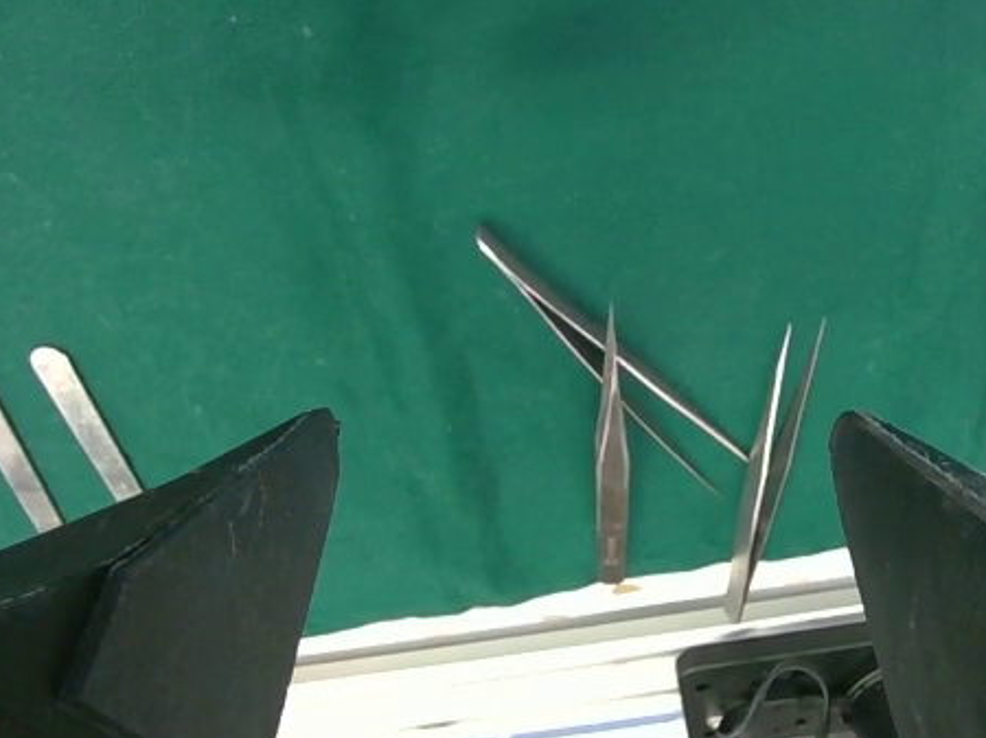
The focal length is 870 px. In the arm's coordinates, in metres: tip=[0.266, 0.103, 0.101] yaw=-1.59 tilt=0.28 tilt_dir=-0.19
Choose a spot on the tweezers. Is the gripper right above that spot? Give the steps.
Tweezers: at (776, 443)
Spot straight below the gripper: (570, 199)
Offset right in the image ≈ 0.066 m
Offset up in the image ≈ -0.092 m
Image right, in the arm's axes = (cos(yaw), sin(yaw)) = (cos(-1.59), sin(-1.59)) = (-0.019, -1.000)
Image up, in the arm's axes = (-sin(yaw), cos(yaw)) = (1.000, -0.019)
Move = offset right · image right + offset up · image up = 0.066 · (-0.019, -1.000) + (-0.092) · (1.000, -0.019) = (-0.093, -0.064) m
Goal = tip + move = (0.266, 0.103) + (-0.093, -0.064) = (0.173, 0.039) m
Distance to move = √((-0.093)² + (-0.064)²) = 0.113 m
Lined up (within 0.02 m)? 0.113 ≥ 0.02, so no
